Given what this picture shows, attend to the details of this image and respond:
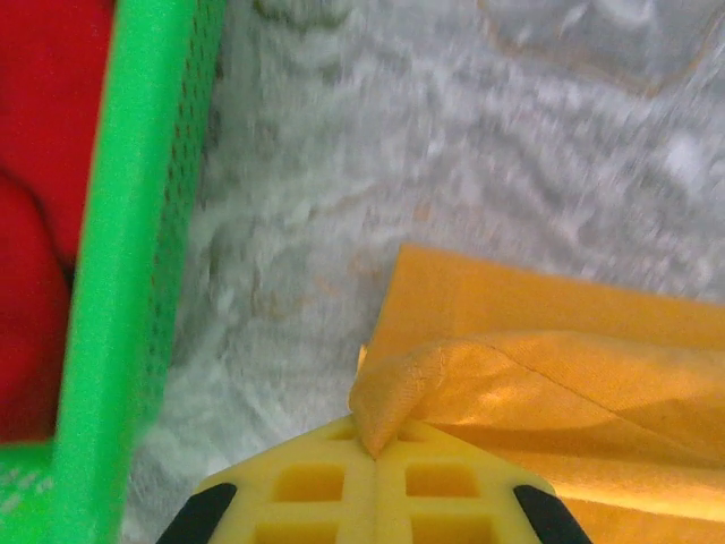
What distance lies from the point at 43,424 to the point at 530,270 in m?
0.176

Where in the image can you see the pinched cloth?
(408, 391)

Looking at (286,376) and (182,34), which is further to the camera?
(286,376)

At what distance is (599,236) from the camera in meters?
0.184

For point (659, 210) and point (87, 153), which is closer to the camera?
point (87, 153)

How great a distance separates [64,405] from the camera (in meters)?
0.093

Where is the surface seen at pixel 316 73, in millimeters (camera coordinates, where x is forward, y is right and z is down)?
(192, -22, -86)

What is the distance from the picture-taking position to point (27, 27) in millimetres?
114

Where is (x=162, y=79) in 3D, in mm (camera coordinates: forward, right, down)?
(96, -45, -42)

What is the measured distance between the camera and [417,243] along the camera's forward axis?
188 millimetres

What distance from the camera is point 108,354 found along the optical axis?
94 mm

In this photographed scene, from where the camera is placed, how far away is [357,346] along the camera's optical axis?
0.188m

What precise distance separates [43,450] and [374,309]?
4.70 inches

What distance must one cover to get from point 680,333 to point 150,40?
0.675 feet

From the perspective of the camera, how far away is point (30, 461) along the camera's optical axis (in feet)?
0.408

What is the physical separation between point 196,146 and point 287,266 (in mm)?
60

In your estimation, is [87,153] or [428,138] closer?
[87,153]

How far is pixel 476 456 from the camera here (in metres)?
0.071
